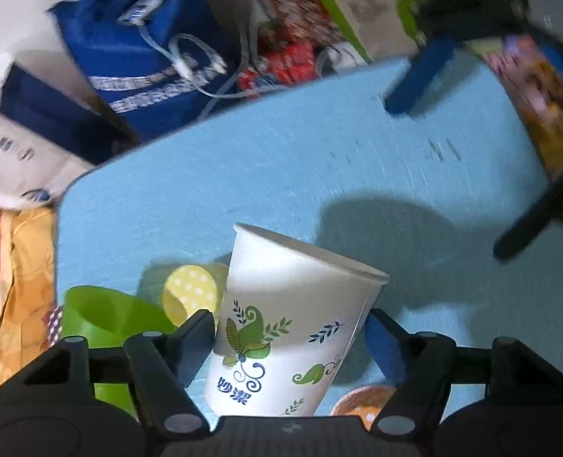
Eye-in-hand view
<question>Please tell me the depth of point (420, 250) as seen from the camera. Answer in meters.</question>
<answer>That's 0.195 meters.</answer>
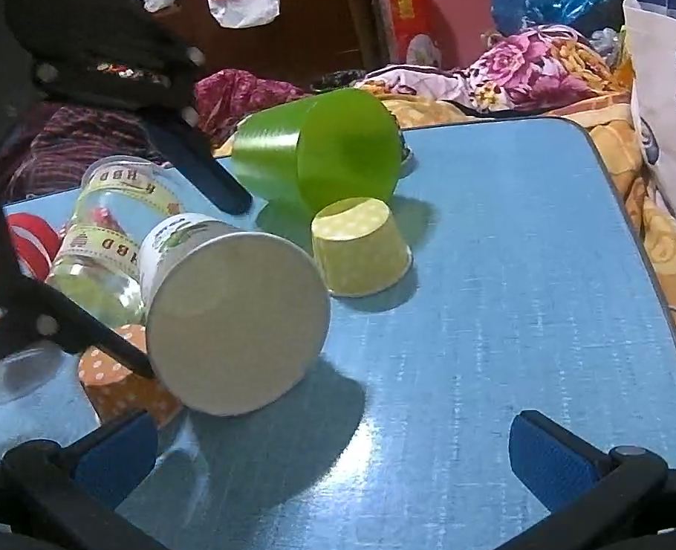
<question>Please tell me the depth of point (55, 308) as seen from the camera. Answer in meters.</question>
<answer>That's 0.169 meters.</answer>
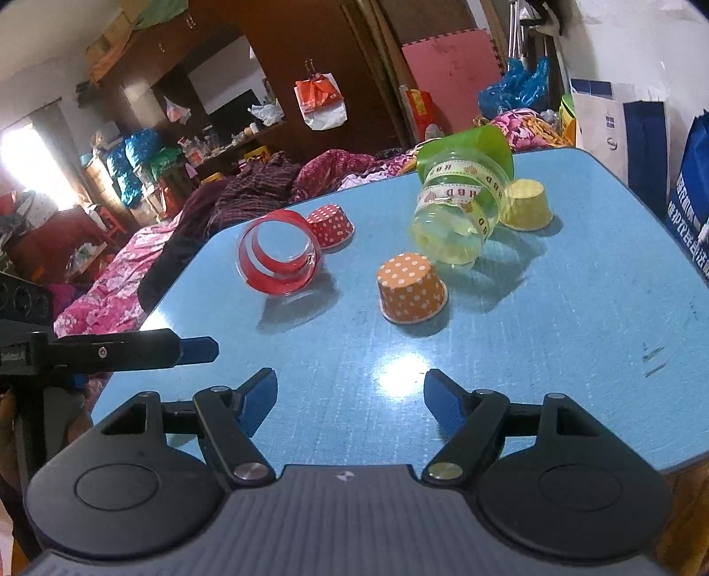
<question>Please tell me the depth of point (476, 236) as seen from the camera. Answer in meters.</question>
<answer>That's 0.213 meters.</answer>
